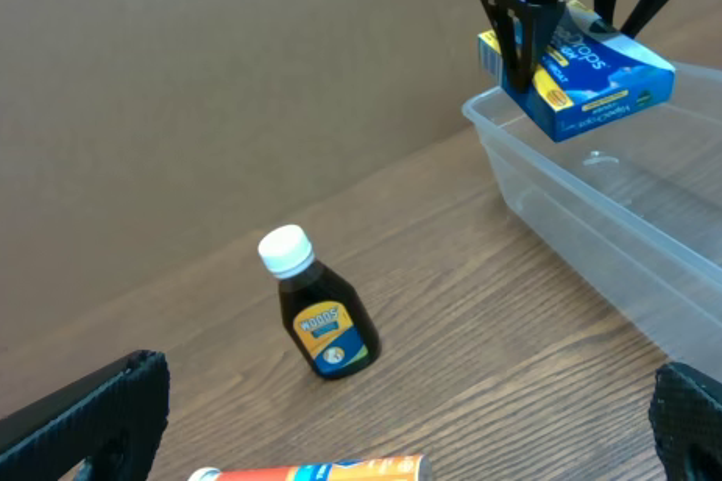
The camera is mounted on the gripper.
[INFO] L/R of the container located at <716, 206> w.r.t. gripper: right
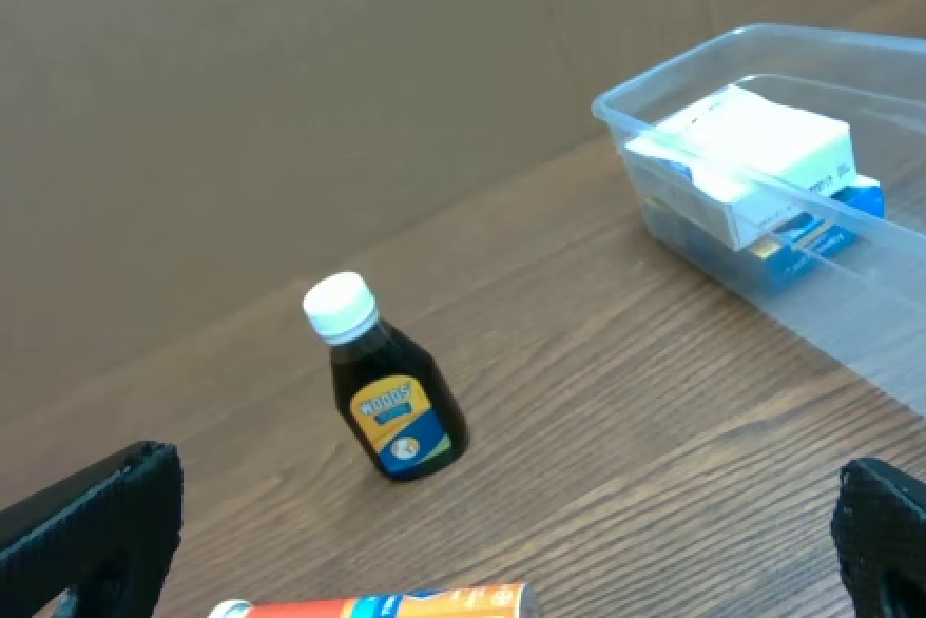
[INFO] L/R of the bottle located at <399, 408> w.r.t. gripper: left
